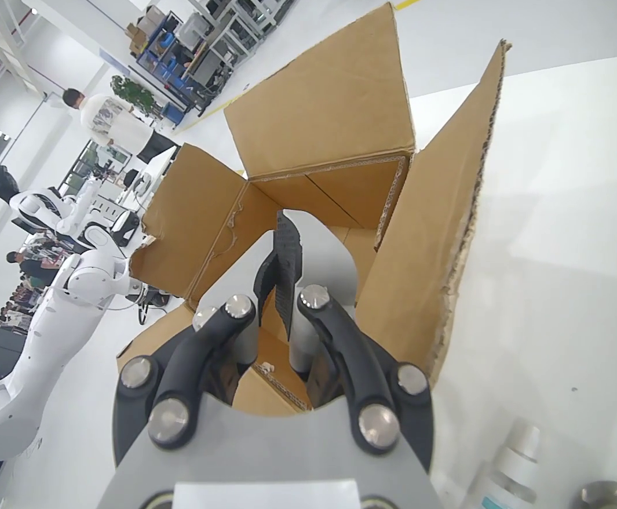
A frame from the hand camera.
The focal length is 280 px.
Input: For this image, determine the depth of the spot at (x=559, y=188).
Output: Close to 30.1 cm.
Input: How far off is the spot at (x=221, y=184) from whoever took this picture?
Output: Roughly 44.5 cm from the viewpoint.
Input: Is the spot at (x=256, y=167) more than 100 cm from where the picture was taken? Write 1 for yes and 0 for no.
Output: 0
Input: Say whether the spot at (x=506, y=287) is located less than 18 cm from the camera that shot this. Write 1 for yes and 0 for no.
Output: 0
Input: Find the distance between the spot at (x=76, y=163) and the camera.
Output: 534.4 cm, roughly.
